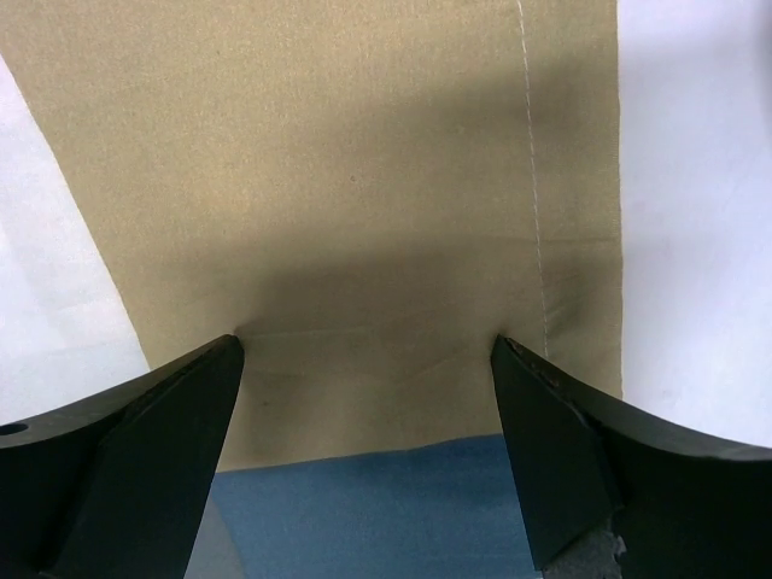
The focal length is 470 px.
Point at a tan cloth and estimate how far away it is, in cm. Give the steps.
Location: (302, 175)
Edge pixels: (93, 234), (619, 234)
Apparent size = 619 - 93 = 526 px
Physical size: about 15.4 cm
Depth = focal length * physical size / apparent size = 470 * 15.4 / 526 = 13.8 cm
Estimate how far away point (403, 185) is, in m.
0.131
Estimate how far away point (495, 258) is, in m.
0.137
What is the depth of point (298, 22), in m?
0.117
